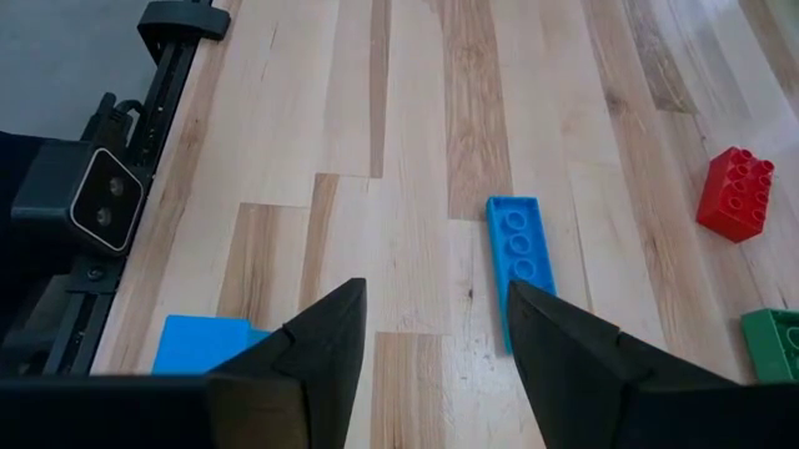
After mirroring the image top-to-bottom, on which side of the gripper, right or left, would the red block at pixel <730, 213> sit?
Right.
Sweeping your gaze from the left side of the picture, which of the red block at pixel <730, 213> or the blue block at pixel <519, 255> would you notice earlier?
The blue block.
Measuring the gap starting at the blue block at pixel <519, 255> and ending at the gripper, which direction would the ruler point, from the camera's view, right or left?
Left.
